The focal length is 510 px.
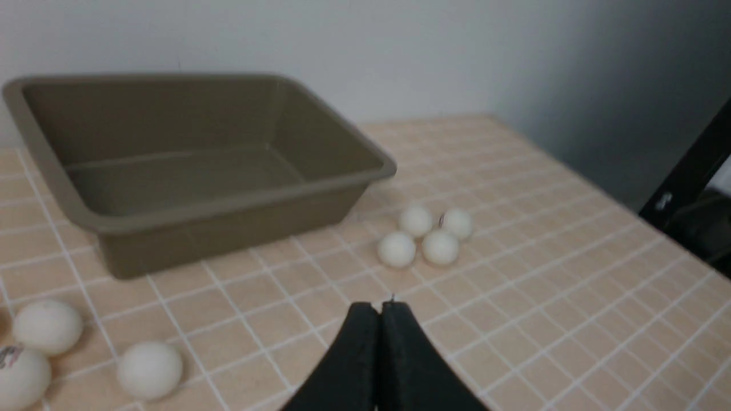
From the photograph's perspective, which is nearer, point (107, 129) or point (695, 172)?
point (107, 129)

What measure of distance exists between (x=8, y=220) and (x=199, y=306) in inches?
7.16

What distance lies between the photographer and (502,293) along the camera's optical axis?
1.878 ft

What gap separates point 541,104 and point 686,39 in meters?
0.517

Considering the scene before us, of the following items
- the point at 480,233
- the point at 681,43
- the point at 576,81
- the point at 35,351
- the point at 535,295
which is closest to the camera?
the point at 35,351

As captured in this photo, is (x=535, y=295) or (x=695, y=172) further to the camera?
(x=695, y=172)

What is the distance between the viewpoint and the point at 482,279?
1.916 feet

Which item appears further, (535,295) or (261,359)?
(535,295)

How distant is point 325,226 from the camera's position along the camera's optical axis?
0.566 metres

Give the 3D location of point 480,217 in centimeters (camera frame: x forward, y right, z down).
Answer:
(70.1, 15.2, 0.7)

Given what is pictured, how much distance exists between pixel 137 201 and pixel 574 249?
21.75 inches

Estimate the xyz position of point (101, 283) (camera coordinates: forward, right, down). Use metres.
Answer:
(0.416, -0.214, 0.057)

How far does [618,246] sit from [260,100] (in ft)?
1.794

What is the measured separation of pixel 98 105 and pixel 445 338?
1.275 ft

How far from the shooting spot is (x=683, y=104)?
148.1 cm

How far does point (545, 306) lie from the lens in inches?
22.81

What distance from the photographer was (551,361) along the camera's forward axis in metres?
0.504

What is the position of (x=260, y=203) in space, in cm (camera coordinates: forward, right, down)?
(41.7, -8.7, -0.7)

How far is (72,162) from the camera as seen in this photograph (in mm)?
491

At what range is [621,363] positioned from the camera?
0.536 metres

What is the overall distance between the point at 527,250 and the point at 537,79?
16.85 inches

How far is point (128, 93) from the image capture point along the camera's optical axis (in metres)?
0.491

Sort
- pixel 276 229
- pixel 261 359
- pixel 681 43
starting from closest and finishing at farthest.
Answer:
pixel 261 359, pixel 276 229, pixel 681 43
